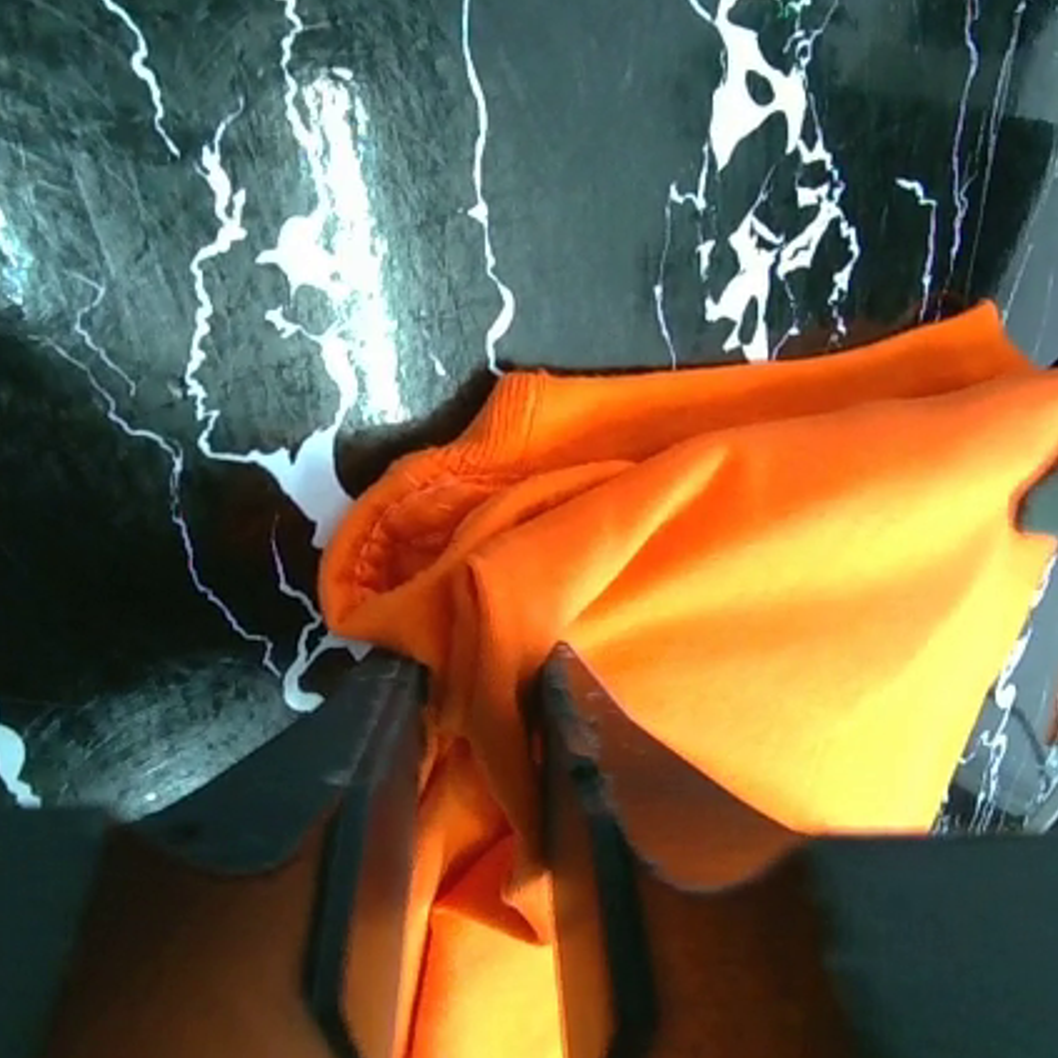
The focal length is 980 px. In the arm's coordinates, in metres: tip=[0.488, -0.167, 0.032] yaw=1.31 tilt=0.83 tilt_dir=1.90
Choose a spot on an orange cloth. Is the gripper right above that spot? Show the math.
Orange cloth: at (779, 551)
Spot straight below the gripper: (415, 616)
Offset right in the picture ≈ 0.060 m
Offset up in the picture ≈ 0.003 m
Picture right, in the arm's axes = (cos(yaw), sin(yaw)) = (cos(1.31), sin(1.31)) = (0.258, 0.966)
Picture up, in the arm's axes = (-sin(yaw), cos(yaw)) = (-0.966, 0.258)
Move = offset right × picture right + offset up × picture up = 0.060 × (0.258, 0.966) + 0.003 × (-0.966, 0.258) = (0.013, 0.059) m
Target = tip + move = (0.488, -0.167) + (0.013, 0.059) = (0.501, -0.108) m
Distance to move = √(0.013² + 0.059²) = 0.060 m
Lined up (within 0.02 m)? 0.060 ≥ 0.02, so no
